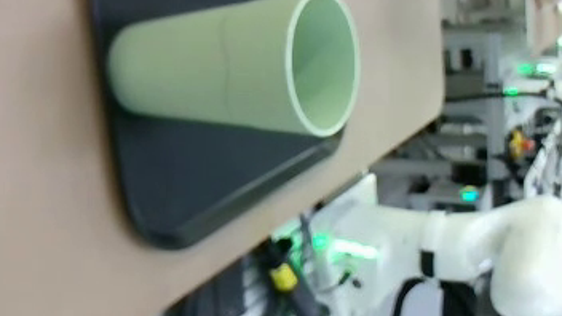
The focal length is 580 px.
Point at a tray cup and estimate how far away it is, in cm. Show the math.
Pixel: (233, 59)
Opposite edges: (223, 7), (246, 126)
Span in pixels = sqrt((246 - 223)^2 + (126 - 7)^2) = 121 px
Real span: about 7.3 cm
Distance from the camera = focal length * real span / span in pixels = 580 * 7.3 / 121 = 35.0 cm
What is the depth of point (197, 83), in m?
0.34
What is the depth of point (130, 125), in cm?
40.8
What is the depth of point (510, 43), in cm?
221.2
